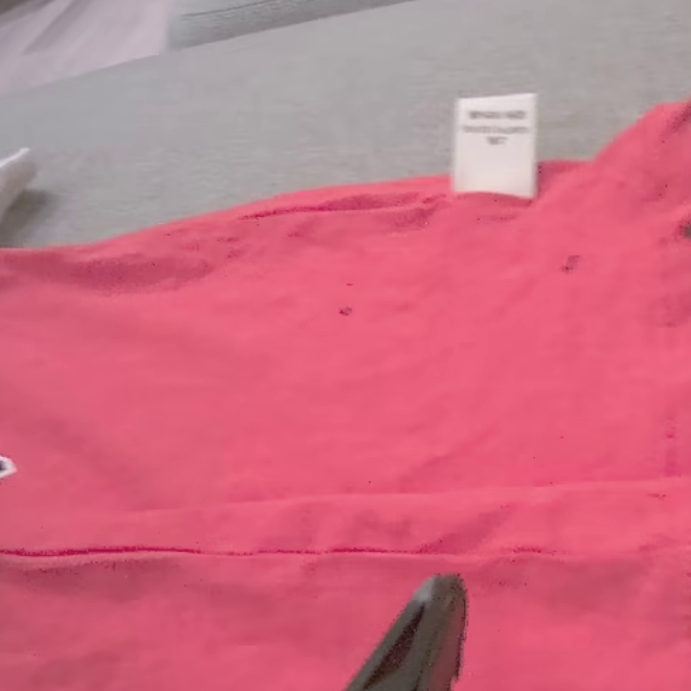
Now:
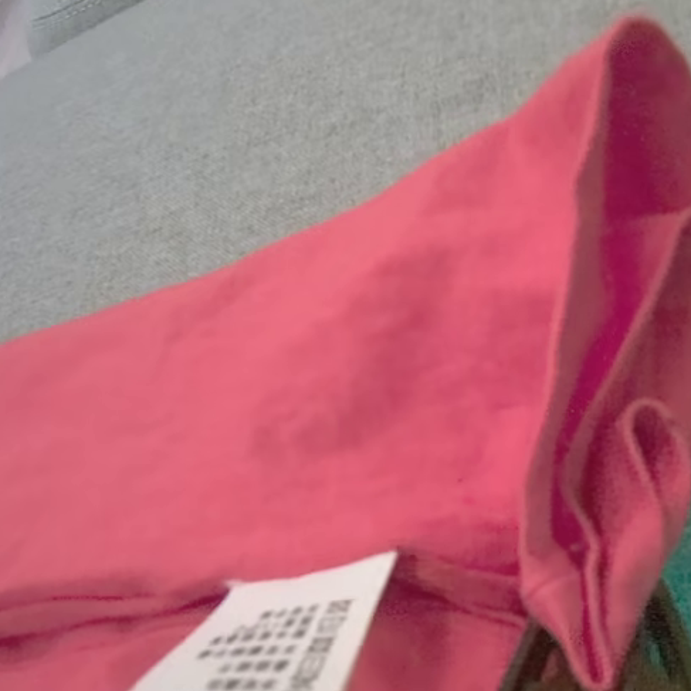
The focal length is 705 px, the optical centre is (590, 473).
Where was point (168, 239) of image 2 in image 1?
[351, 170]
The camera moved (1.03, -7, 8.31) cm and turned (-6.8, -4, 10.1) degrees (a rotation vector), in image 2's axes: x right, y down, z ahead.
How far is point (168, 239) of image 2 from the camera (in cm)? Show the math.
In image 1: (351, 170)
Lens distortion: too large to triangulate
Depth: about 16.8 cm
